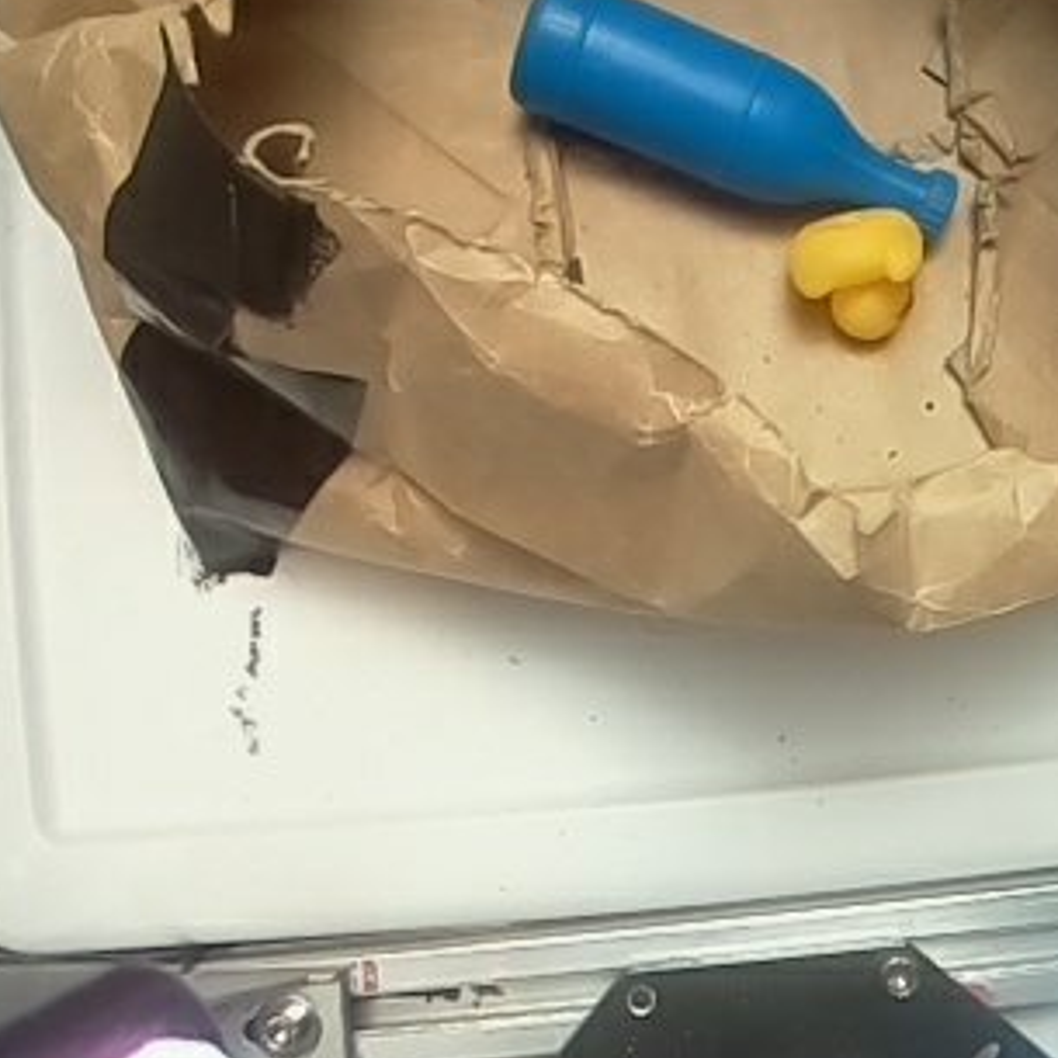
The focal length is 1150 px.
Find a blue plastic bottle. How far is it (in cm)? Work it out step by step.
Position in the image: (709, 105)
Opposite edges: (522, 31), (949, 214)
Span in the image = sqrt((949 - 522)^2 + (214 - 31)^2) = 465 px
Real span ≈ 11.2 cm
Distance = focal length * real span / span in the image = 1150 * 11.2 / 465 = 27.7 cm
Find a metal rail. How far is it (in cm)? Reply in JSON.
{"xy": [1042, 941], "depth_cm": 27.8}
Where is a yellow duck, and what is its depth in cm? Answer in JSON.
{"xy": [855, 268], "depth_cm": 27.1}
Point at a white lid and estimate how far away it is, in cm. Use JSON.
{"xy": [626, 751], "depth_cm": 28.0}
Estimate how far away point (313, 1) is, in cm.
29.1
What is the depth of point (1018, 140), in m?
0.289
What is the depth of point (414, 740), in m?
0.280
